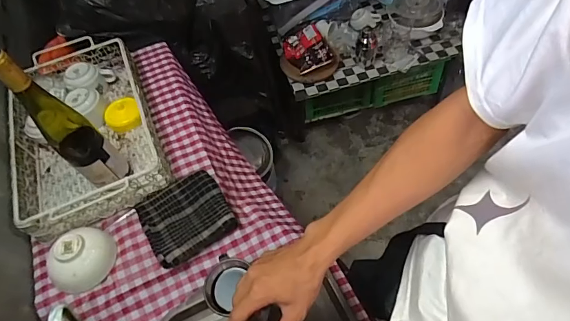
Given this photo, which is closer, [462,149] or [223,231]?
[462,149]

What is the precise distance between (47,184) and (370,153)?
1.15 m

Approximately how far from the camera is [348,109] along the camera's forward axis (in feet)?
5.12

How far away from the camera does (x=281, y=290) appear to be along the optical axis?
43.1cm

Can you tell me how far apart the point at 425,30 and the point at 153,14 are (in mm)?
914

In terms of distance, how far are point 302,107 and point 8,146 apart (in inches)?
37.96

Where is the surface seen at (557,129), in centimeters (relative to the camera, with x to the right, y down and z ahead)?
(21.9, -2.5, 31.0)

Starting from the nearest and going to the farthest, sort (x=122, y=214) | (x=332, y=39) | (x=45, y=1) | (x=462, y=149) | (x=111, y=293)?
(x=462, y=149), (x=111, y=293), (x=122, y=214), (x=45, y=1), (x=332, y=39)

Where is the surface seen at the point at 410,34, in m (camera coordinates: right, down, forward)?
(0.433, -0.434, 1.325)

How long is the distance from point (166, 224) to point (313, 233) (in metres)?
0.34

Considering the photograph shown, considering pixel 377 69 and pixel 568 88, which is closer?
pixel 568 88

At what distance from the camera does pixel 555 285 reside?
0.30 metres

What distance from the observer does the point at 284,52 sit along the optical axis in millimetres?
1297

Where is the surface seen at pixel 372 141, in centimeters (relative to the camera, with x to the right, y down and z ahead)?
(36.2, -8.0, 162.1)

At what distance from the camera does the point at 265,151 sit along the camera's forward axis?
1391mm

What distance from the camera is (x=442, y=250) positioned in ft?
1.52

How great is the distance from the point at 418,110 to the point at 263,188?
43.51 inches

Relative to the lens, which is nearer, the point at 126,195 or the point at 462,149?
the point at 462,149

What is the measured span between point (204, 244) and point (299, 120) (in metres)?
0.94

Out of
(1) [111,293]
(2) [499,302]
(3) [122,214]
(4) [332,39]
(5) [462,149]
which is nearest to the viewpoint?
(2) [499,302]

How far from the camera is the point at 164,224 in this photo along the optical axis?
0.69m

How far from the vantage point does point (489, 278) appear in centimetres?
35.4

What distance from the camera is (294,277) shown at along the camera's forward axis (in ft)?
1.42
